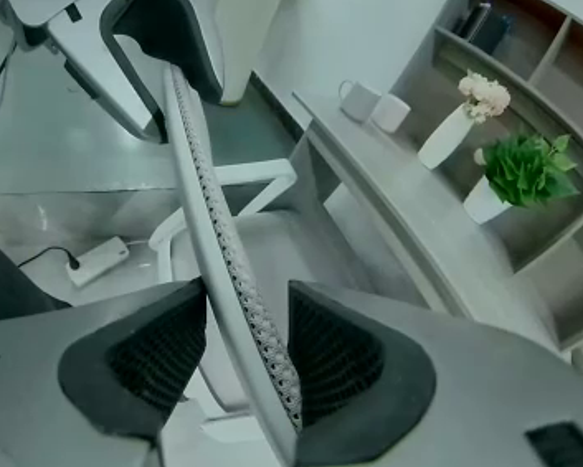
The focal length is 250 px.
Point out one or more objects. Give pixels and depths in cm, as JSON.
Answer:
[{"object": "power strip", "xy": [99, 261], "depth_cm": 73.4}]

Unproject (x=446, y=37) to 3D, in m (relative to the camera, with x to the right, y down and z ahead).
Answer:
(0.471, -0.512, 0.516)

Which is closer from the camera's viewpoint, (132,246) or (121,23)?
(121,23)

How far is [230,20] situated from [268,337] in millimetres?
1282

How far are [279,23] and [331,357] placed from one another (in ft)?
5.350

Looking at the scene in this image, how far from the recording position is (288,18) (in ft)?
3.503

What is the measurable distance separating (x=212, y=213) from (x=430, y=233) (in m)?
0.461

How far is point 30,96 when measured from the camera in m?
0.596

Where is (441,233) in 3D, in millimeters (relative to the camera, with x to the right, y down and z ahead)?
(303, 12, 486)

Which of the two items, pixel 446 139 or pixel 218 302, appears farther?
pixel 446 139

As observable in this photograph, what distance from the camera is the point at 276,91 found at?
1.307 m

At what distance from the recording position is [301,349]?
0.379ft

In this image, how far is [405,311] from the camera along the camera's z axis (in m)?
0.083

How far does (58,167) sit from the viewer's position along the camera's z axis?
572 millimetres

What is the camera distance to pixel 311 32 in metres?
0.988

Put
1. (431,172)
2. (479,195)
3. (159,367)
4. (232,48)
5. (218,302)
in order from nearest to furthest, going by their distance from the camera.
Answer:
(159,367), (218,302), (479,195), (431,172), (232,48)

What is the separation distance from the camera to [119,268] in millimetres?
786

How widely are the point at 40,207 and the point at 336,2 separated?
1454 mm
